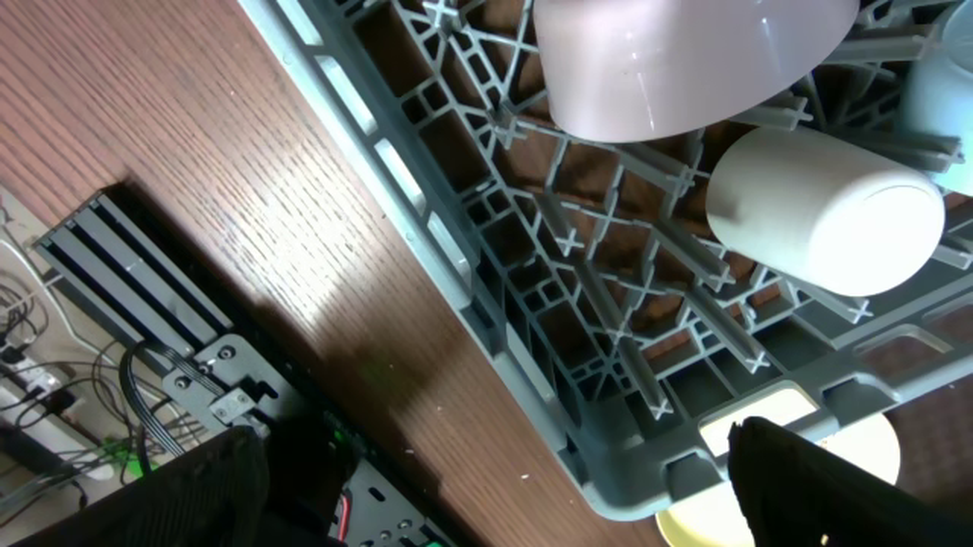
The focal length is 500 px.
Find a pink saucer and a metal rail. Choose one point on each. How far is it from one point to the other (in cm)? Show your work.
Pink saucer: at (686, 61), depth ≈ 15.6 cm
Metal rail: at (137, 304), depth ≈ 29.8 cm
Gap in the image plane ≈ 29.0 cm
Depth gap = 29.8 - 15.6 = 14.2 cm
Distance = sqrt(gap in the image plane^2 + depth gap^2) = sqrt(29.0^2 + 14.2^2) = 32.3 cm
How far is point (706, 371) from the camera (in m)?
0.326
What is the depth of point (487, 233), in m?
0.298
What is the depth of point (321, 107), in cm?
18.3
